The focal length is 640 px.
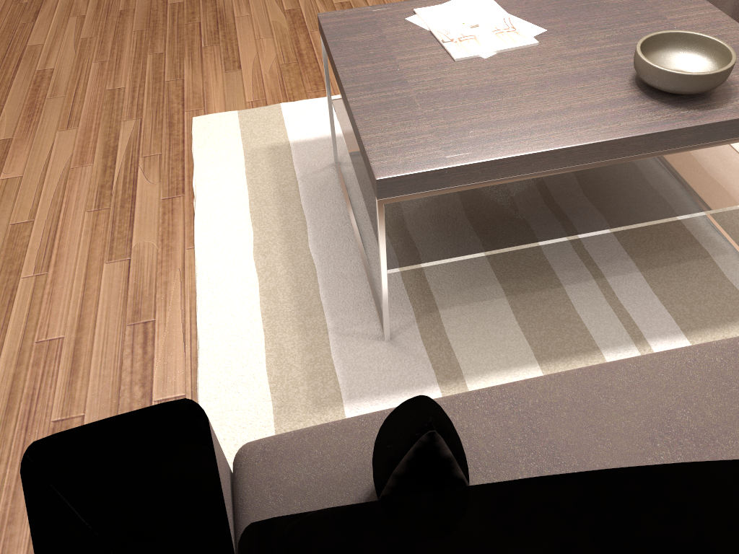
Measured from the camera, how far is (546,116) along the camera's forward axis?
1.49 metres

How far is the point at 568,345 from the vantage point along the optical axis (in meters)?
1.71

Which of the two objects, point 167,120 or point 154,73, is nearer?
point 167,120

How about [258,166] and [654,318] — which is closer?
[654,318]

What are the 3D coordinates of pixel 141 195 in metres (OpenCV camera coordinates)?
(-0.81, -0.29, 2.28)

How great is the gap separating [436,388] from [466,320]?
0.80 ft

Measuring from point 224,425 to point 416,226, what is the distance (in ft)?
2.31

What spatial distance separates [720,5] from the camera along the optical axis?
104 inches

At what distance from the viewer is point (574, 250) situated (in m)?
1.96

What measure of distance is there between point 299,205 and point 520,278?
783 mm

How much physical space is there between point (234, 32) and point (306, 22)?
0.36 metres

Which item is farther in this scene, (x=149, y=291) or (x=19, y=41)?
(x=19, y=41)

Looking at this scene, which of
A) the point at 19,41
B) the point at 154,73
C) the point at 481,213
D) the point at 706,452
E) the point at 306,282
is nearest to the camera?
the point at 706,452

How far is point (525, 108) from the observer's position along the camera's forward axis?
4.97 feet

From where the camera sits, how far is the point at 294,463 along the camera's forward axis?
0.92 metres

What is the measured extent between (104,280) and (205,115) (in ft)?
3.07

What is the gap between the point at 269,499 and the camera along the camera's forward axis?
0.89m

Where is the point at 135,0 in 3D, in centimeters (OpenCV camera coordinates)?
(-128, -151, 349)

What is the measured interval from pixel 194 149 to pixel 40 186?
0.57 metres

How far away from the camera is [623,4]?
1874mm

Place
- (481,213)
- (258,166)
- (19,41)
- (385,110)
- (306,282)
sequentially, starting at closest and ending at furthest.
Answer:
(385,110) < (481,213) < (306,282) < (258,166) < (19,41)

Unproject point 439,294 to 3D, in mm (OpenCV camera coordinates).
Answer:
(203, 51, 1863)

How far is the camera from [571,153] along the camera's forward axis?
1414 mm
